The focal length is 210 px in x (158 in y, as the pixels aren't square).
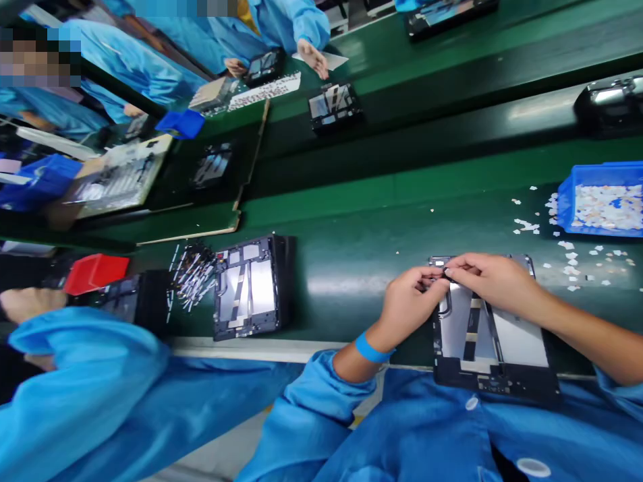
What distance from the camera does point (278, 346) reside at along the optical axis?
483 millimetres

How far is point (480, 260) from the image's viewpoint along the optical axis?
0.770ft

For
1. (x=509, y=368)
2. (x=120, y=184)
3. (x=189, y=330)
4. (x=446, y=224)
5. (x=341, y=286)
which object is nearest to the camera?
(x=509, y=368)

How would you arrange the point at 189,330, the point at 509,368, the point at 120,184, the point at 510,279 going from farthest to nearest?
the point at 120,184, the point at 189,330, the point at 509,368, the point at 510,279

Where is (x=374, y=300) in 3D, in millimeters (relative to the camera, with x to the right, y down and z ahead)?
(100, 148, 391)

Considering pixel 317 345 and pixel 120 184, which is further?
pixel 120 184

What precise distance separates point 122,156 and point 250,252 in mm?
1151

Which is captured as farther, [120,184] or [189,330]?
[120,184]

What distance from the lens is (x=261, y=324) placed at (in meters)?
0.44

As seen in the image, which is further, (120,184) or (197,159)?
(120,184)

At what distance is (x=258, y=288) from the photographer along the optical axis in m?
0.48

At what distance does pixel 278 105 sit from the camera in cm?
79.0

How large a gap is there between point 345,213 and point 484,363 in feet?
1.44

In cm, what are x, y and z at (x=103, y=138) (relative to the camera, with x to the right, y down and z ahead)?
(-108.9, -70.8, 147.4)

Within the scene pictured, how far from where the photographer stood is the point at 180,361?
0.73m

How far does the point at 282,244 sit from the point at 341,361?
1.049ft

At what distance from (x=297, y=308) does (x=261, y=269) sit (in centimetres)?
12.7

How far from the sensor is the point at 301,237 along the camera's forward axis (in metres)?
0.54

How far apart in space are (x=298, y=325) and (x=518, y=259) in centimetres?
43.7

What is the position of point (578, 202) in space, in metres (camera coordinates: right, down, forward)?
(0.416, -0.084, 0.252)

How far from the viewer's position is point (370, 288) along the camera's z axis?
401 millimetres

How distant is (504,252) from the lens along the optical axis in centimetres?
29.5

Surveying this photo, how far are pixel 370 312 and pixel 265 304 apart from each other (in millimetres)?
203
